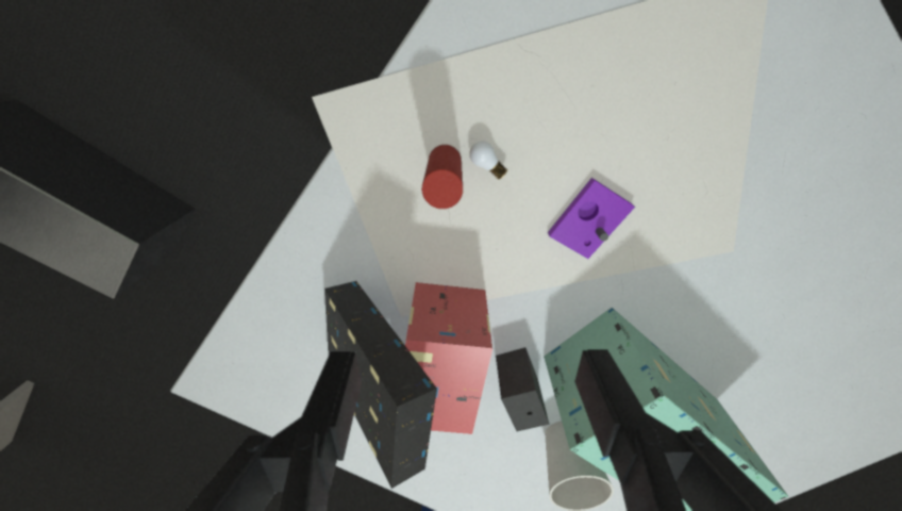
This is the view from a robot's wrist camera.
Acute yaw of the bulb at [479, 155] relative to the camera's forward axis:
48°
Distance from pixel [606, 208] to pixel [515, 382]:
23 cm
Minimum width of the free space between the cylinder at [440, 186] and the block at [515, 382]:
25 cm
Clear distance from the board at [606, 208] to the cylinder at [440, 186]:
12 cm
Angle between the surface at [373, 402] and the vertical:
35°
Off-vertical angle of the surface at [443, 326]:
0°
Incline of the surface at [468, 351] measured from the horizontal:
1°
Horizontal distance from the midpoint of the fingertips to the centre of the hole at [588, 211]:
13 cm
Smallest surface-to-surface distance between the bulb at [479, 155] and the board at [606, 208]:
8 cm
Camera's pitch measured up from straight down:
30°
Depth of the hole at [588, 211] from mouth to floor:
1 cm
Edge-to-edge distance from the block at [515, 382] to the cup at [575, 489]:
9 cm
